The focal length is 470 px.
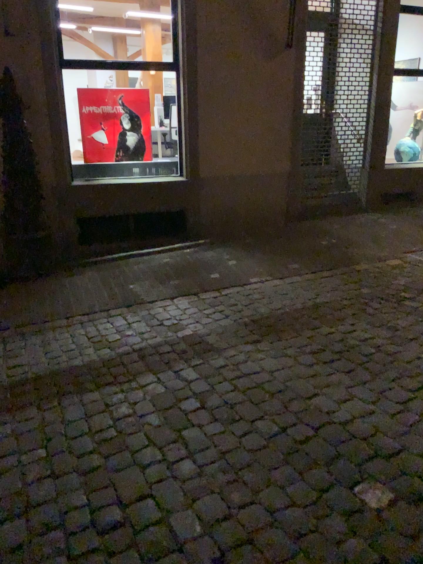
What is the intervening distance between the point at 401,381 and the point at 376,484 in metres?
0.89

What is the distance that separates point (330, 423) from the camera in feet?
7.75

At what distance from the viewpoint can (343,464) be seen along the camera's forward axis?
205 centimetres

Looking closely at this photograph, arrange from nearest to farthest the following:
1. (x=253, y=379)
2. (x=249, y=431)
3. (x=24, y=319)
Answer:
(x=249, y=431)
(x=253, y=379)
(x=24, y=319)

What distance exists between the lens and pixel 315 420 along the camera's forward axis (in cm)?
239

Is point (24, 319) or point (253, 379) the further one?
point (24, 319)

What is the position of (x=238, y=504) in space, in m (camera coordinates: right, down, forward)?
(0.11, 0.92, 1.87)

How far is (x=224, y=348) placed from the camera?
3.37m

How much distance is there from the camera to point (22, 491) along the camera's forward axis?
6.79ft

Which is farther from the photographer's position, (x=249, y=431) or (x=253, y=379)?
(x=253, y=379)

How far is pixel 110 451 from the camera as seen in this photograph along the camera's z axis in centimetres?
229

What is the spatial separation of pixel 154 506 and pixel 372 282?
3254mm

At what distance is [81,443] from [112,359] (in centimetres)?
101

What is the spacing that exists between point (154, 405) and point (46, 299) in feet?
8.07

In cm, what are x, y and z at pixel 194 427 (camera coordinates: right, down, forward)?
(-9, 79, 243)

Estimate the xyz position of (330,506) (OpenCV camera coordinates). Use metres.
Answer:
(0.47, 0.90, 1.83)

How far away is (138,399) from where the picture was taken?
2.77m

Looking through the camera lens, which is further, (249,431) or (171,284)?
(171,284)

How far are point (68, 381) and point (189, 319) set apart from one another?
1218mm

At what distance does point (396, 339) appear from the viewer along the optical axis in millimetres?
3240

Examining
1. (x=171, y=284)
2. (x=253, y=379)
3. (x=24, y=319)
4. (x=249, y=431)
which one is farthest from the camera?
(x=171, y=284)

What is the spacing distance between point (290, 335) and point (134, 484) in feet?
5.90

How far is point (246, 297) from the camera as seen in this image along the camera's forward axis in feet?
14.4
